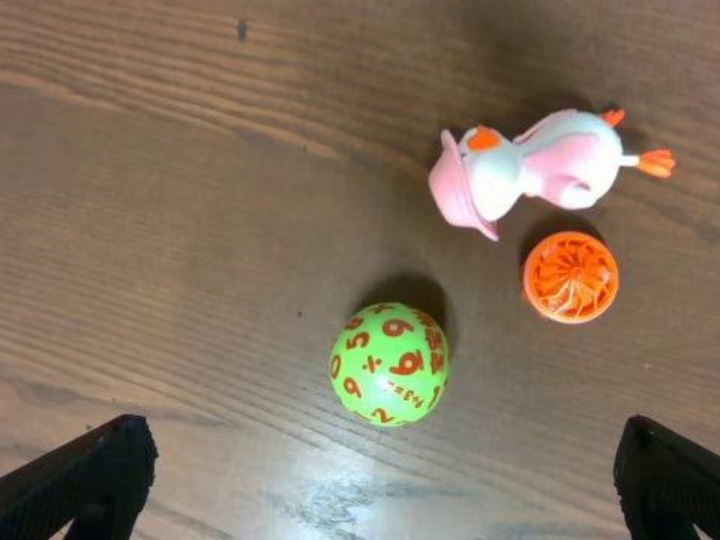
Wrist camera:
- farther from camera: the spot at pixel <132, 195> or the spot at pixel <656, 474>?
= spot at pixel <132, 195>
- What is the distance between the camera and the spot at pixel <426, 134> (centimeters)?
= 31.3
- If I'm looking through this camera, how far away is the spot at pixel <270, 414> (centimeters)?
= 31.0
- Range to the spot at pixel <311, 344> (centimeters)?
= 31.1
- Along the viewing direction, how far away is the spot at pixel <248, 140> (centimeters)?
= 32.6
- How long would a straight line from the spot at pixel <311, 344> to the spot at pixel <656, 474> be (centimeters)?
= 24.3
